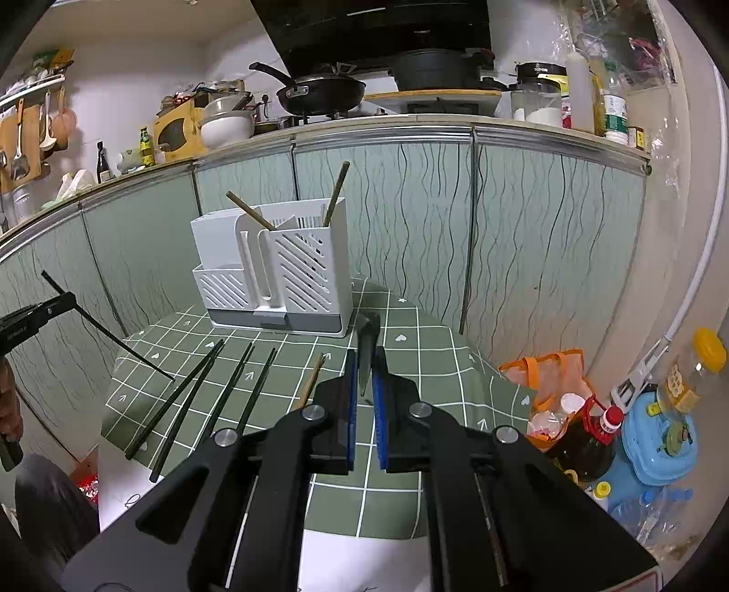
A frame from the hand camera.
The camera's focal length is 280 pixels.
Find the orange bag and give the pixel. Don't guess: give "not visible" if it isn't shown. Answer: 551,378
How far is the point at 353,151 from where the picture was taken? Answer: 600 mm
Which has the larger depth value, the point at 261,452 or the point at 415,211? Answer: the point at 415,211
